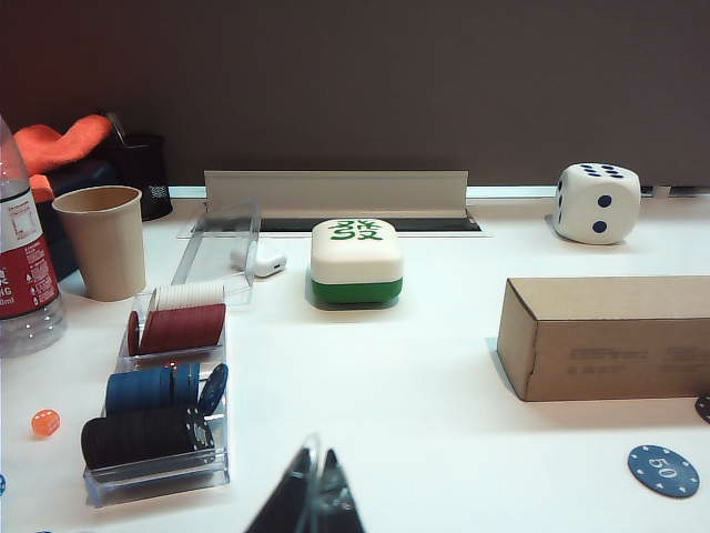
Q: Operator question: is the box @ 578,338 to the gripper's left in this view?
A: No
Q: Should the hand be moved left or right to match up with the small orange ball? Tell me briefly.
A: From what I can see, left.
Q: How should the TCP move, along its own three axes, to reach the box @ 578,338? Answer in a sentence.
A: It's 15.1 cm right, 12.7 cm down and 21.1 cm forward in the gripper's frame.
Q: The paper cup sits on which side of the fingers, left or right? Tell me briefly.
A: Easy: left.
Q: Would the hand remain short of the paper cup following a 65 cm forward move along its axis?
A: No
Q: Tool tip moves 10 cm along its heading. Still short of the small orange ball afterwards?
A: Yes
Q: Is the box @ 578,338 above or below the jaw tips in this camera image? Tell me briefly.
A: The box @ 578,338 appears above the jaw tips in the camera image.
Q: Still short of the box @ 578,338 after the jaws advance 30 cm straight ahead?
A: No
